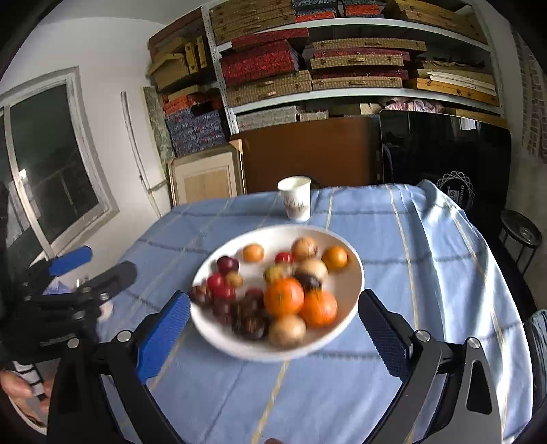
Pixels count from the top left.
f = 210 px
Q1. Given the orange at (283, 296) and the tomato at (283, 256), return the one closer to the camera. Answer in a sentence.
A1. Between the orange at (283, 296) and the tomato at (283, 256), the one more in the foreground is the orange.

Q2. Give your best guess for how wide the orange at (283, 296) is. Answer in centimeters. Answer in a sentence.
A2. The estimated width of the orange at (283, 296) is 4.5 cm.

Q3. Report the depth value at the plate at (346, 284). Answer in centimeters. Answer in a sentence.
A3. The z-distance from the camera to the plate at (346, 284) is 27.6 cm.

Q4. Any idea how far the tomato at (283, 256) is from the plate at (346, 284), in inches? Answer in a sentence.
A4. The tomato at (283, 256) and the plate at (346, 284) sit about 4.2 in from each other.

